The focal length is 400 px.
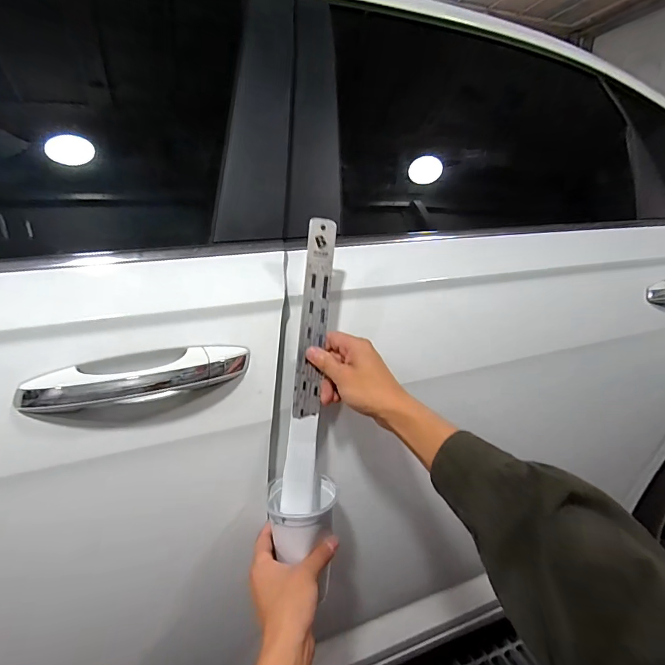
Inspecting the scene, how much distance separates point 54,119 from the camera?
146.3cm

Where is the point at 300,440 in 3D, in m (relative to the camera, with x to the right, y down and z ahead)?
(-0.037, 0.123, 0.459)

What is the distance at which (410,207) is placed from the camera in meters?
2.002

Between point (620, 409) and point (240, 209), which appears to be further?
point (620, 409)

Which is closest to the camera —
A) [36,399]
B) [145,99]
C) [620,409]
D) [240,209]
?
[36,399]

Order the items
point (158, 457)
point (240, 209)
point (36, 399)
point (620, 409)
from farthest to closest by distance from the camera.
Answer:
point (620, 409) → point (240, 209) → point (158, 457) → point (36, 399)

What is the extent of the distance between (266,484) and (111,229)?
1.773 m

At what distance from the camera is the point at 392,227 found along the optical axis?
2047 millimetres

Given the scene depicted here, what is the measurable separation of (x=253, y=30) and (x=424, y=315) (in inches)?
18.44

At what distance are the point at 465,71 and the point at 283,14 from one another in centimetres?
147.4

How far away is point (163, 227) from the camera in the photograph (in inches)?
75.71

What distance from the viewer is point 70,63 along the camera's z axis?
1404 millimetres

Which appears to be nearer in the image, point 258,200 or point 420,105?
point 258,200

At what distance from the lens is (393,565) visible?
61.6 centimetres

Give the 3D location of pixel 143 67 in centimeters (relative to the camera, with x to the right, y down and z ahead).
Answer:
(-74.4, -104.2, 159.1)

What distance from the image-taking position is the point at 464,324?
2.108ft

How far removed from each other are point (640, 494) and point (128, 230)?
2038mm

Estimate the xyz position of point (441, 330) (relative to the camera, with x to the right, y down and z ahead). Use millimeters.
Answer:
(172, -4, 637)

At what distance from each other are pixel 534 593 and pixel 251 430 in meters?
0.304

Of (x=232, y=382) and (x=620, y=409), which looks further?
(x=620, y=409)

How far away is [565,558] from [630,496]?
78.8 centimetres

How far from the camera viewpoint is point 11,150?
141.3cm

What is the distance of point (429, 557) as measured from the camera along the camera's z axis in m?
0.640
